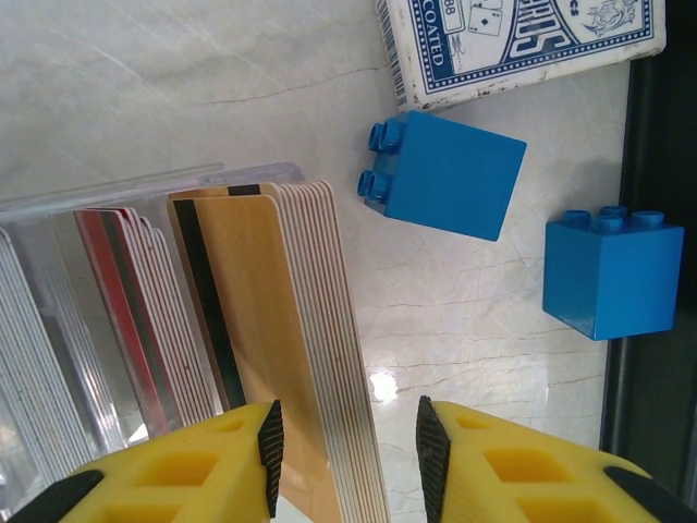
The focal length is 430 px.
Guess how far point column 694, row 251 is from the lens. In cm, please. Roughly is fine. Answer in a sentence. The estimated depth of point column 694, row 251 from the camera is 15 cm.
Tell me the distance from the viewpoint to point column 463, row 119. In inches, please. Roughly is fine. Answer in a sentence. The z-distance from the camera to point column 463, row 119 is 6 in.
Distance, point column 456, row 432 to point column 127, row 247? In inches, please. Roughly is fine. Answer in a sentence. Measured in 3D, the distance from point column 456, row 432 to point column 127, row 247 is 3 in.
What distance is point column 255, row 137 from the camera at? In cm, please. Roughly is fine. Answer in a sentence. Point column 255, row 137 is at a depth of 15 cm.
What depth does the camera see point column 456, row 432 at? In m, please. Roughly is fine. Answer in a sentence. Point column 456, row 432 is at a depth of 0.07 m.
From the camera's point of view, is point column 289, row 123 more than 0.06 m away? yes
